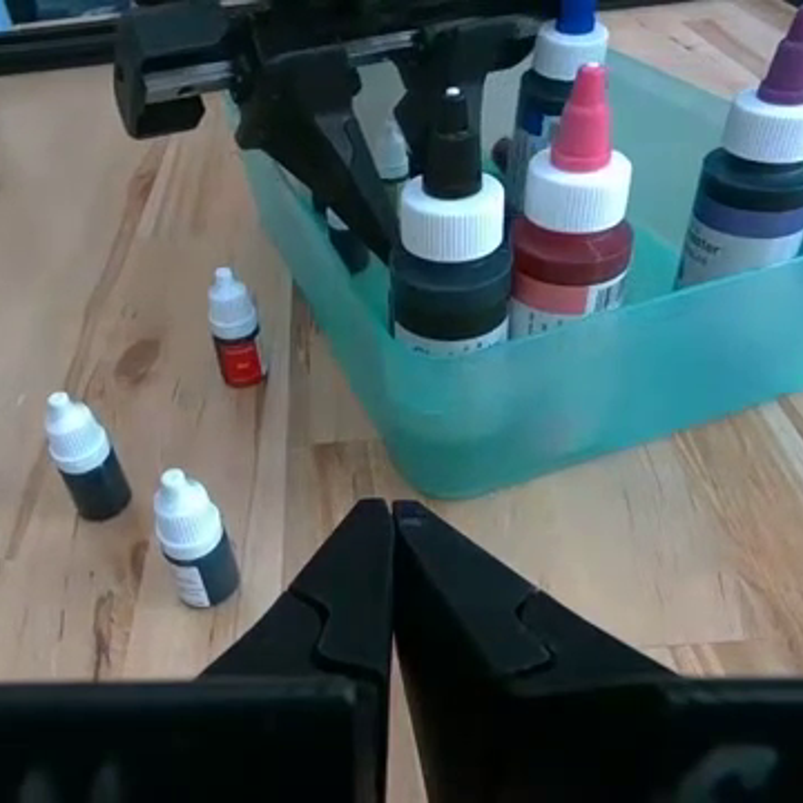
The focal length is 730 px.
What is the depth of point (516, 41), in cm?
29.6
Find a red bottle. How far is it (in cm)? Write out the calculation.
Position in the image: (569, 230)
Edge pixels: (526, 198), (626, 201)
Size in the image = √((626 − 526)² + (201 − 198)²) = 100 px
True size ≈ 2.6 cm
Distance from the camera = focal length × true size ÷ size in the image = 730 × 2.6 ÷ 100 = 19.0 cm
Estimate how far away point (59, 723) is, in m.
0.04
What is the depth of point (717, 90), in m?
0.46
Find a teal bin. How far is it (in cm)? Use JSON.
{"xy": [489, 415], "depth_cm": 20.7}
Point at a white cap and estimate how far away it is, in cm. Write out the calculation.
Position in the image: (188, 514)
Edge pixels: (188, 478), (188, 558)
Size in the image = 558 − 478 = 80 px
True size ≈ 2.2 cm
Distance from the camera = focal length × true size ÷ size in the image = 730 × 2.2 ÷ 80 = 20.1 cm
